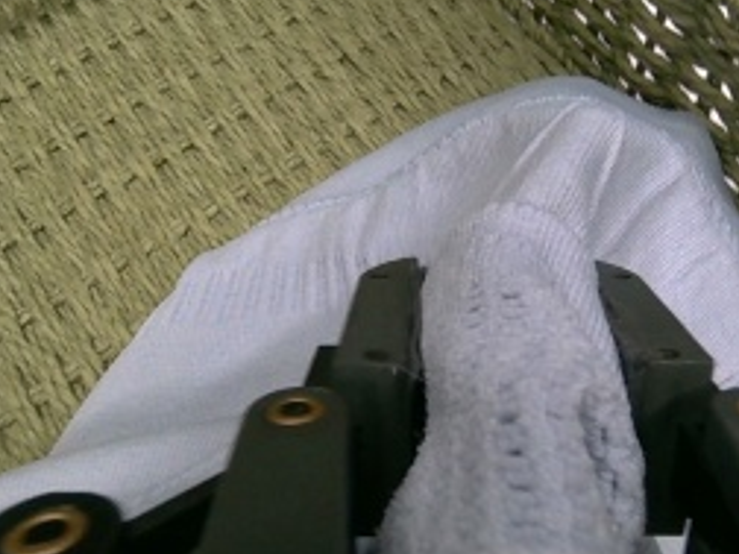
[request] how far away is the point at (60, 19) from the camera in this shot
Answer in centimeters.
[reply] 24.2
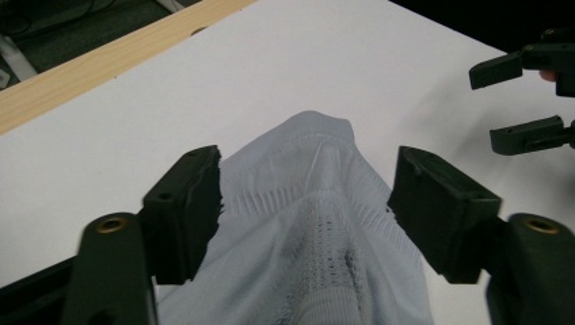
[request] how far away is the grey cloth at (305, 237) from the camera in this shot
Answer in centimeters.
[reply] 13.3
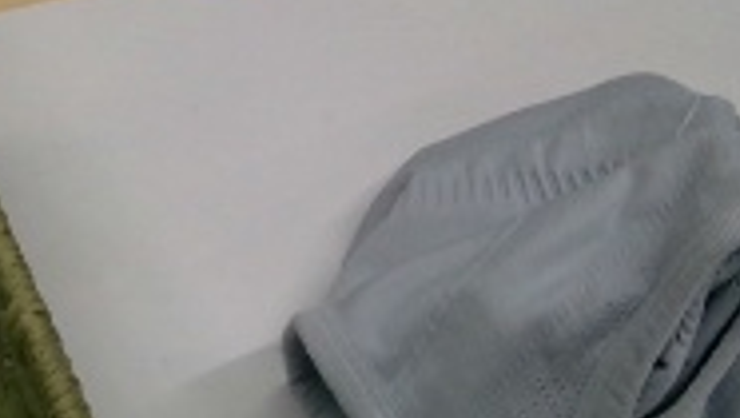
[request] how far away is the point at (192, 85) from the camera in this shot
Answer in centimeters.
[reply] 40.8
